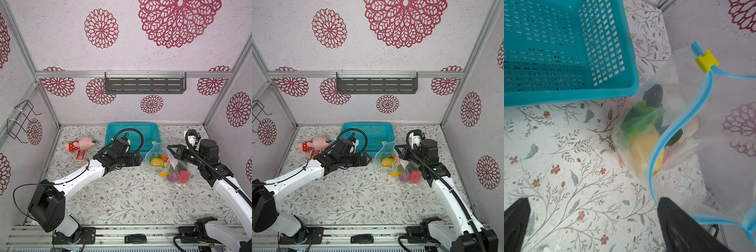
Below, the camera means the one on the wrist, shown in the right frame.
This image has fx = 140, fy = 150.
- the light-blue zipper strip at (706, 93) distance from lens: 15.1 cm.
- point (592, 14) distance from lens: 28.0 cm.
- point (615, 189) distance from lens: 31.7 cm.
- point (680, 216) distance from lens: 8.1 cm.
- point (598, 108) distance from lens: 31.4 cm.
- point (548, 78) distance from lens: 23.6 cm.
